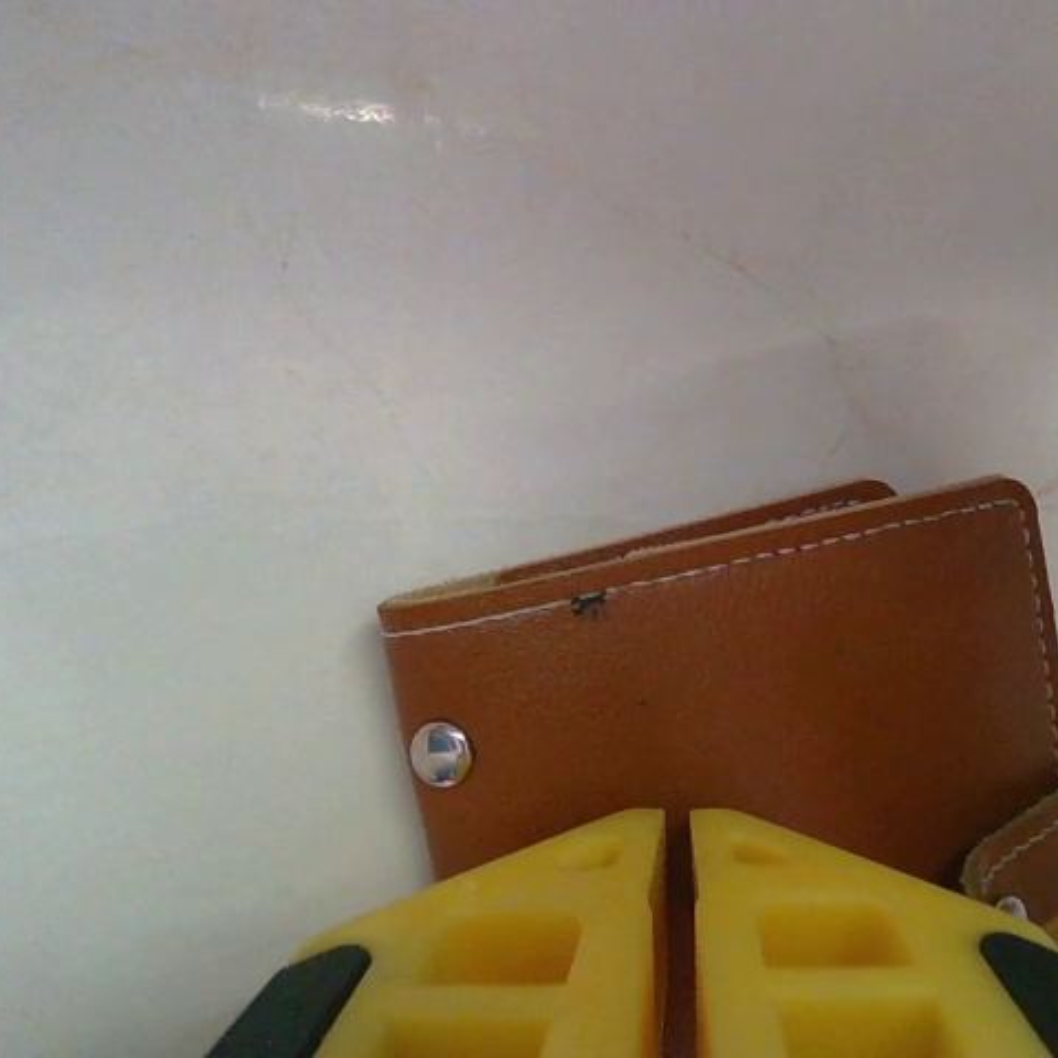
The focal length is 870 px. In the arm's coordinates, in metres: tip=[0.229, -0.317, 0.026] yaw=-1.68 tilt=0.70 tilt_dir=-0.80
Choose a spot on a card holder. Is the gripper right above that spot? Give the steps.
Card holder: pixel (794, 664)
Going straight down, the gripper lands at: (624, 823)
Offset right in the image ≈ 0.012 m
Offset up in the image ≈ 0.019 m
Image right, in the arm's axes = (cos(yaw), sin(yaw)) = (cos(-1.68), sin(-1.68)) = (-0.109, -0.994)
Image up, in the arm's axes = (-sin(yaw), cos(yaw)) = (0.994, -0.109)
Move = offset right · image right + offset up · image up = 0.012 · (-0.109, -0.994) + 0.019 · (0.994, -0.109) = (0.018, -0.014) m
Goal = tip + move = (0.229, -0.317) + (0.018, -0.014) = (0.247, -0.331) m
Distance to move = √(0.018² + (-0.014)²) = 0.023 m
Lined up (within 0.02 m)? 0.023 ≥ 0.02, so no
